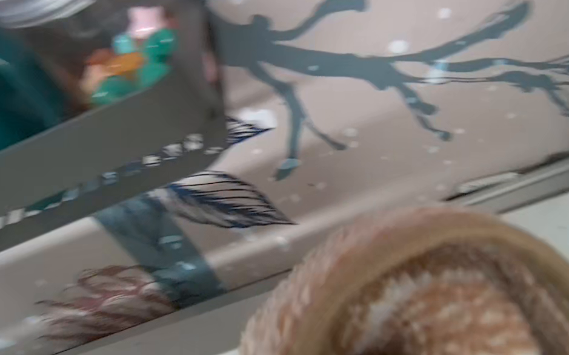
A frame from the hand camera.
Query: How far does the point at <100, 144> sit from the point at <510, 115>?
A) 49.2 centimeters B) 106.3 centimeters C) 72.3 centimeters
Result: A
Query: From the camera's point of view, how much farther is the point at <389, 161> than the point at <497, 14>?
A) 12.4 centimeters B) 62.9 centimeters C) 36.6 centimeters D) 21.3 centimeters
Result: A
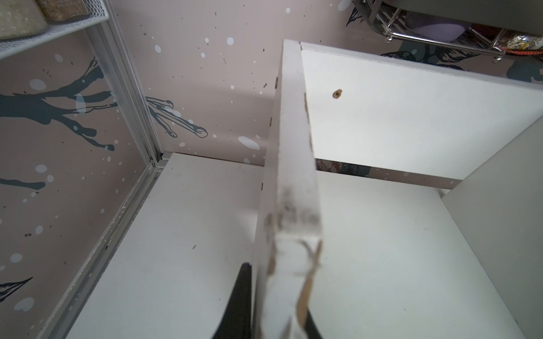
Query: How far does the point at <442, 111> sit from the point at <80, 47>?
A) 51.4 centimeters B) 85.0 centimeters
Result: A
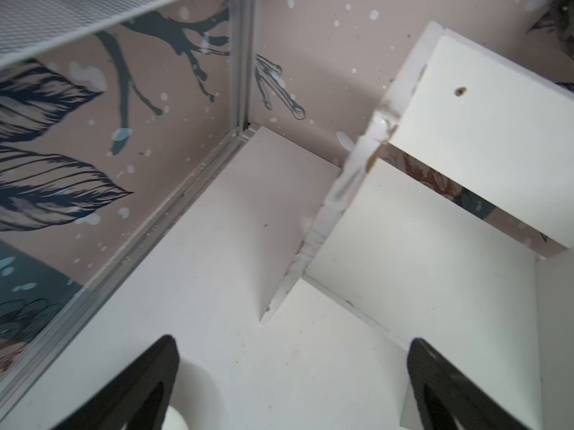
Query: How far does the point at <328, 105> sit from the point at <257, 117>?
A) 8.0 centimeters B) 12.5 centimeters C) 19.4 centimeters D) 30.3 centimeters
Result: C
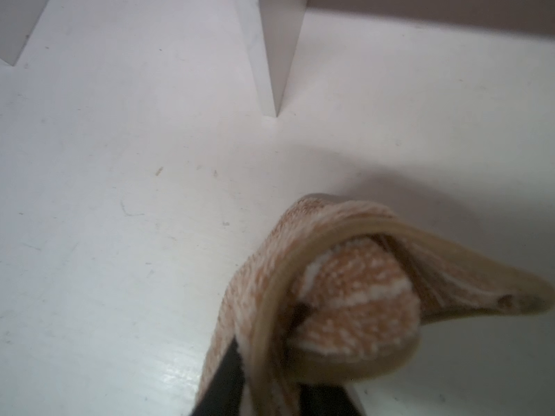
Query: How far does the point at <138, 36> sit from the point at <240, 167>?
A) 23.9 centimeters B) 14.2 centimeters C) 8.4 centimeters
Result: B
